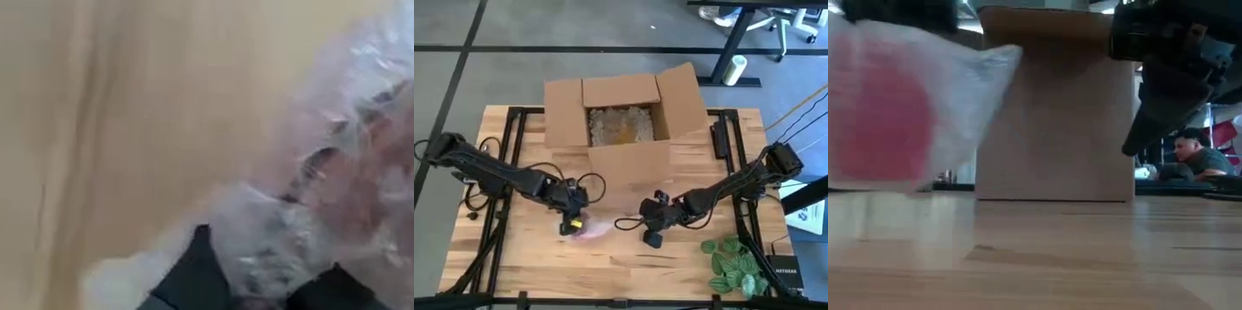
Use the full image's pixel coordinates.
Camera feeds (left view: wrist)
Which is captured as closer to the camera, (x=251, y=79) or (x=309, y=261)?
(x=309, y=261)

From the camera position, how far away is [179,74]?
0.211m

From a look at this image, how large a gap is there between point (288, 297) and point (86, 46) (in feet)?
0.515

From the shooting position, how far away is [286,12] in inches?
8.65

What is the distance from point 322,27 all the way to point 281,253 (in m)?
0.157

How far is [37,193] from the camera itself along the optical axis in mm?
200

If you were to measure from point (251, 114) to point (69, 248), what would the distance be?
0.088 metres

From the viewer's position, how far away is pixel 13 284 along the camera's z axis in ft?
0.644

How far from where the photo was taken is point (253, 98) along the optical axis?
215mm

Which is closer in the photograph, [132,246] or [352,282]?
[352,282]

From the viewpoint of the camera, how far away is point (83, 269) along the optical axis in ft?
0.658

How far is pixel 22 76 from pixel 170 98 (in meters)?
0.058

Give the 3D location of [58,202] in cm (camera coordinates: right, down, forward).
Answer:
(-5.7, 1.8, 20.1)

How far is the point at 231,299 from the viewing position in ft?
0.254

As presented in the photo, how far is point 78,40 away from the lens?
0.206 metres

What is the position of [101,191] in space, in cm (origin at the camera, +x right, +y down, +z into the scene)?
(-4.1, 1.4, 20.4)

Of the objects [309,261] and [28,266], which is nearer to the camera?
[309,261]
